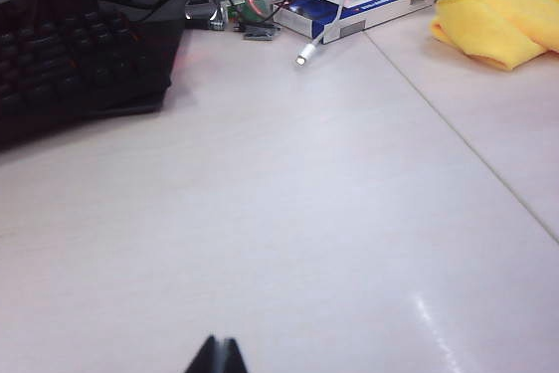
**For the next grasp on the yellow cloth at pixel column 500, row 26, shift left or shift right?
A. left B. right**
B

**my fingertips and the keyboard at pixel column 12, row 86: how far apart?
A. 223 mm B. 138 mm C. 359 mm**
C

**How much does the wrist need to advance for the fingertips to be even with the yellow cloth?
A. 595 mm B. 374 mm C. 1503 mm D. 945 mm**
B

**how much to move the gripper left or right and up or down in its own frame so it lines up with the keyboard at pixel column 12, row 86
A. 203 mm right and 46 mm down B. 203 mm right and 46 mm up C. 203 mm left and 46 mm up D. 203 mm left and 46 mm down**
D

